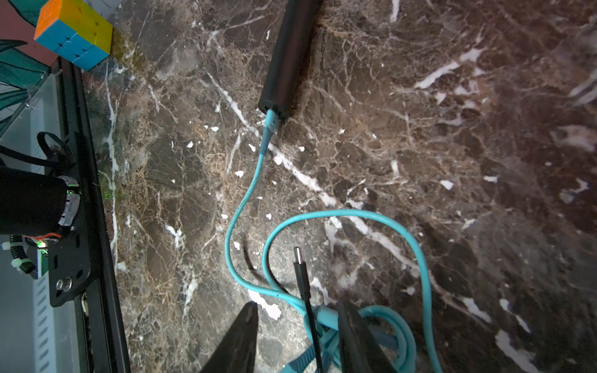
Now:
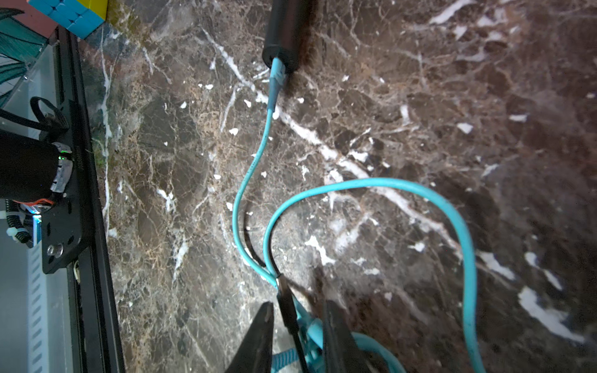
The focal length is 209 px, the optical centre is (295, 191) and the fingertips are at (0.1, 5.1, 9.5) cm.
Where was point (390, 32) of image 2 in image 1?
[380, 92]
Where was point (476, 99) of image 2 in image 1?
[456, 159]
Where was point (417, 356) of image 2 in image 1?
out of view
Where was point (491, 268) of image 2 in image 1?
[472, 311]
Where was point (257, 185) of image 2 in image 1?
[263, 226]
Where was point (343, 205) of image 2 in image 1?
[343, 250]
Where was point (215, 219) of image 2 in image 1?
[223, 257]
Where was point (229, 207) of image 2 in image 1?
[237, 246]
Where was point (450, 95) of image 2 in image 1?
[433, 154]
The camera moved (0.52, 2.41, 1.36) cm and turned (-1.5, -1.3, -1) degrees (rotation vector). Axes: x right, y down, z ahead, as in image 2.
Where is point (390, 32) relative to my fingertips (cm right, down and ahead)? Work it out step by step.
Match in image 1: (380, 92)
Lens distortion: small
Corrected for the turn = (380, 92) rotated by (1.5, 1.3, 1) degrees = (389, 86)
Shift in y = 86 - 32 = 54 px
Pixels from centre = 86 - 191 = -105 px
Depth = (focal length * move down - pixels from centre * move ahead) / shift = (209 * 2.41 - (-105) * 1.36) / 54 = (503.69 - (-142.8)) / 54 = 646.49 / 54 = 12.0 cm
Right of the camera ≈ 5.5 cm
Down from the camera ≈ -8.5 cm
Offset = (right, down, depth) - fingertips = (5.5, -8.5, 12.0) - (0.1, 5.1, 9.5) = (5.4, -13.6, 2.5) cm
Would closing now pinch that exact spot? no
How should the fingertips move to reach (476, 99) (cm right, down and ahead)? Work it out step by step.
Match in image 1: (456, 159)
Lens distortion: small
Corrected for the turn = (456, 159) rotated by (1.5, 1.3, 1) degrees = (465, 156)
Shift in y = 156 - 99 = 57 px
Pixels from centre = 156 - 191 = -35 px
Depth = (focal length * move down - pixels from centre * move ahead) / shift = (209 * 2.41 - (-35) * 1.36) / 57 = (503.69 - (-47.6)) / 57 = 551.29 / 57 = 9.7 cm
Right of the camera ≈ 8.4 cm
Down from the camera ≈ -4.0 cm
Offset = (right, down, depth) - fingertips = (8.4, -4.0, 9.7) - (0.1, 5.1, 9.5) = (8.3, -9.1, 0.2) cm
Would closing now pinch that exact spot? no
